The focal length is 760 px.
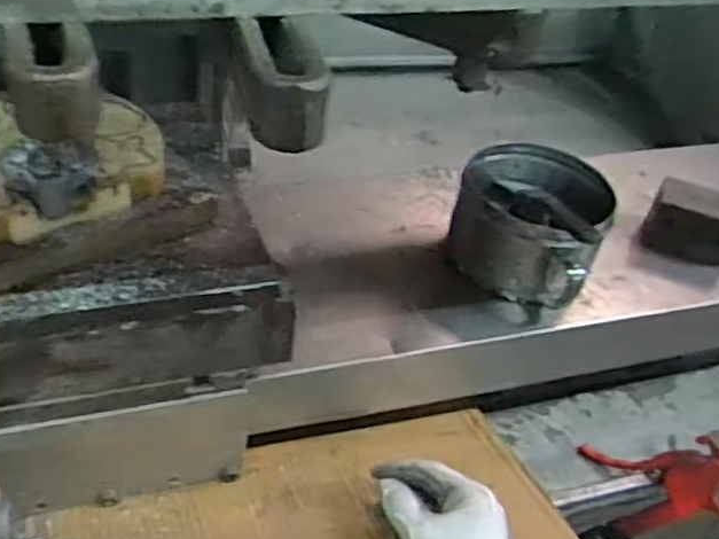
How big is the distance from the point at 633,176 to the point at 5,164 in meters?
0.68

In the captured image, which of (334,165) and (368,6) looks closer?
(368,6)

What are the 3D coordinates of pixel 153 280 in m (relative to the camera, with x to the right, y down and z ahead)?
(-0.131, 0.007, 0.473)

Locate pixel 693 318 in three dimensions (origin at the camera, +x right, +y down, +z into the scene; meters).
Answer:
(0.309, 0.046, 0.727)

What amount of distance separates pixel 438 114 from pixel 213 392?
805 mm

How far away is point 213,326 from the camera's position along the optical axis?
1.639 feet

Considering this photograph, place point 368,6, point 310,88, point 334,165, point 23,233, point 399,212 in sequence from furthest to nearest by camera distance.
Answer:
point 334,165, point 399,212, point 23,233, point 368,6, point 310,88

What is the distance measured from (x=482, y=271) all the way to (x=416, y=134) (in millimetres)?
512

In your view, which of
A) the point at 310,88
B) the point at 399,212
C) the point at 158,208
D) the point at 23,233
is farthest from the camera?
the point at 399,212

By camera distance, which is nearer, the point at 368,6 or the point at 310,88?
the point at 310,88

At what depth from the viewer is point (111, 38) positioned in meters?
0.87

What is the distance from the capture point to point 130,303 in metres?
0.46

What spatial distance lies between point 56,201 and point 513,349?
1.725ft

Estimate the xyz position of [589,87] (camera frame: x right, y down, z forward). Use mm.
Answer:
(357, -282, 1214)

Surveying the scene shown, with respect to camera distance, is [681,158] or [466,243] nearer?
[466,243]

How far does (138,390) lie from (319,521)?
0.18 meters

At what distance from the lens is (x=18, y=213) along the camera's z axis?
446mm

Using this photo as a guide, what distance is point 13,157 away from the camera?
479 mm

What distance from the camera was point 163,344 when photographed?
1.624ft

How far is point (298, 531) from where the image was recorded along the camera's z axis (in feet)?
1.86

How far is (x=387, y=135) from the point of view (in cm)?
120.2

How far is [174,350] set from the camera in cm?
50.3

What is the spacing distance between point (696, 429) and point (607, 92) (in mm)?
583
